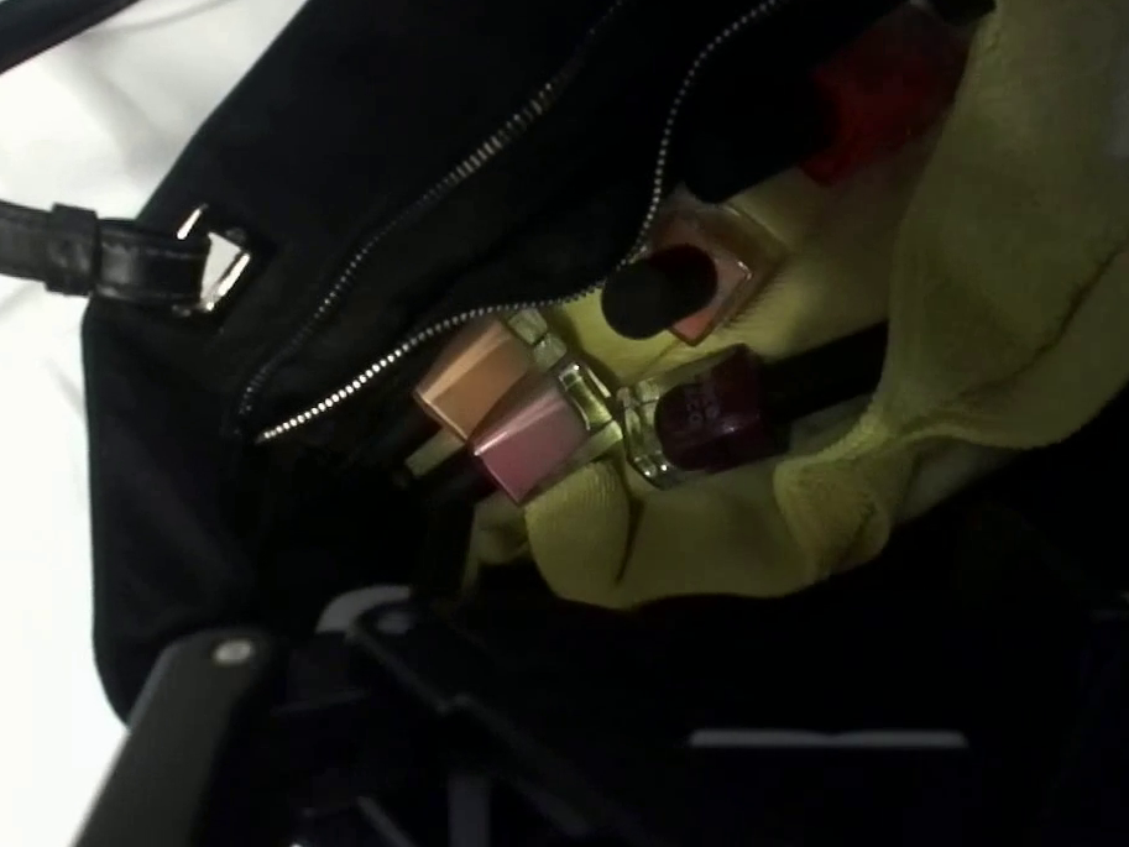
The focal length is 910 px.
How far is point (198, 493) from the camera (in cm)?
19.5
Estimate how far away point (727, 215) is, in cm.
23.0
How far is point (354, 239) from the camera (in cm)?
19.4
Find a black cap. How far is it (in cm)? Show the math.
Location: (659, 288)
Edges: (605, 318), (713, 264)
Span in the image = sqrt((713 - 605)^2 + (318 - 264)^2) = 121 px
True span ≈ 3.2 cm
Depth = focal length * true span / span in the image = 910 * 3.2 / 121 = 24.1 cm
